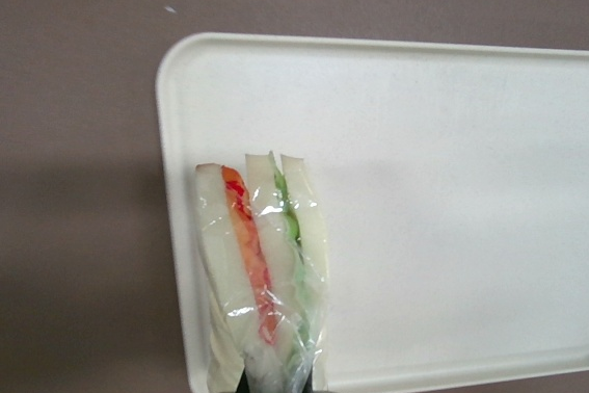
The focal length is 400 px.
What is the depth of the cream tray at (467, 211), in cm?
31.5
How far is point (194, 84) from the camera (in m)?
0.251
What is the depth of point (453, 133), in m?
0.293
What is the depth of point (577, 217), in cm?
33.4
